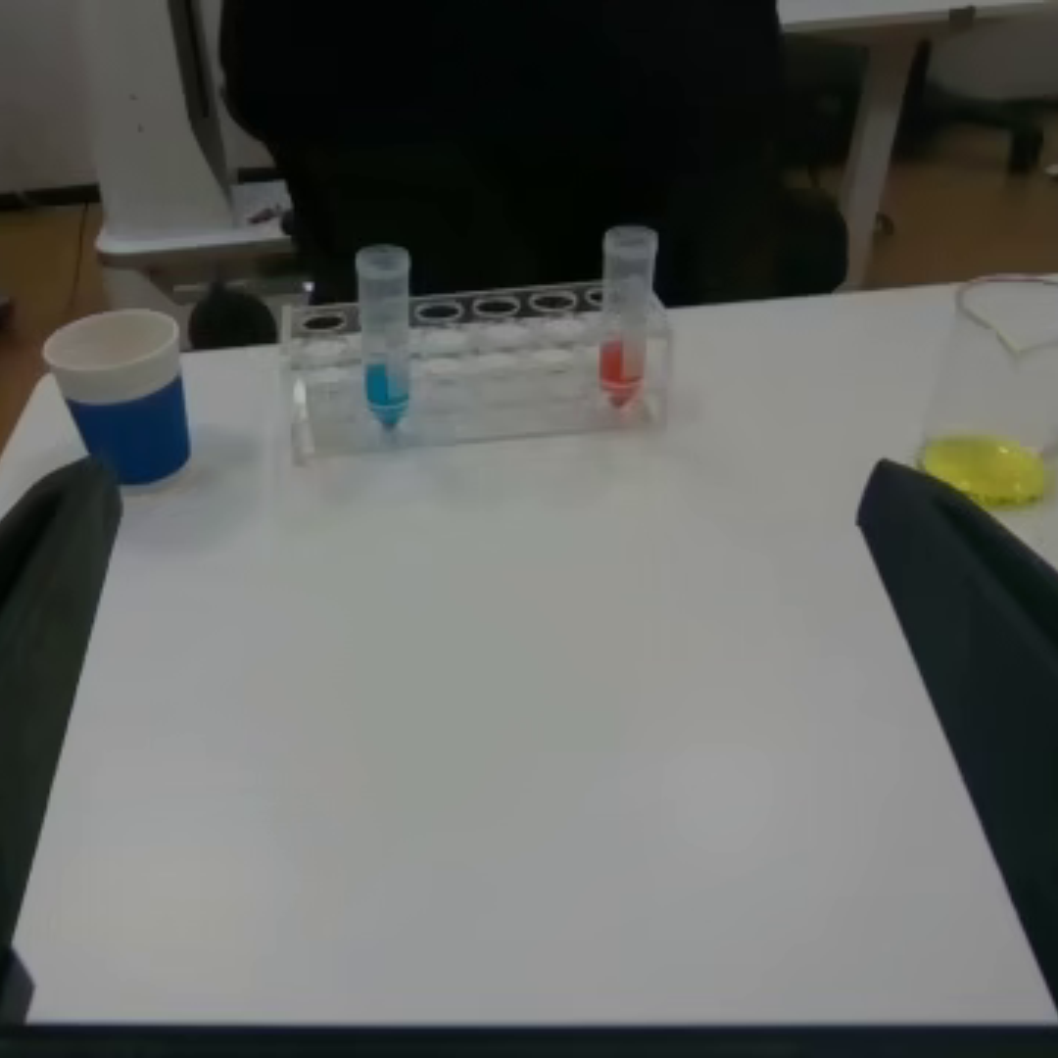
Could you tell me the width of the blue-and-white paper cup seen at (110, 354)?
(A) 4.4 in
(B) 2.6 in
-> (B)
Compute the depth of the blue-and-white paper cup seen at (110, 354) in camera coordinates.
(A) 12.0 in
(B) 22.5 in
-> (B)
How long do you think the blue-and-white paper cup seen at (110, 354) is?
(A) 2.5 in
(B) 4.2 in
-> (B)
